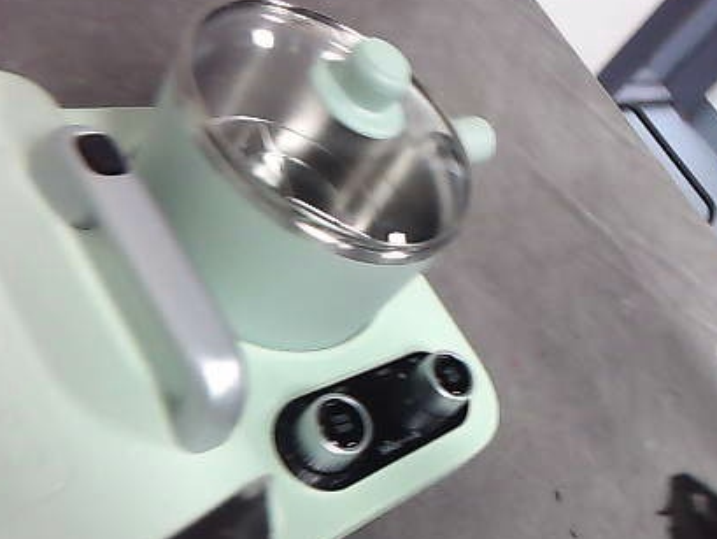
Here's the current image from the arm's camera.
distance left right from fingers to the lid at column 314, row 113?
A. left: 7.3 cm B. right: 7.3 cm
A

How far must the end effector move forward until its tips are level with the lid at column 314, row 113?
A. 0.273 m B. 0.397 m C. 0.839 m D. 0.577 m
A

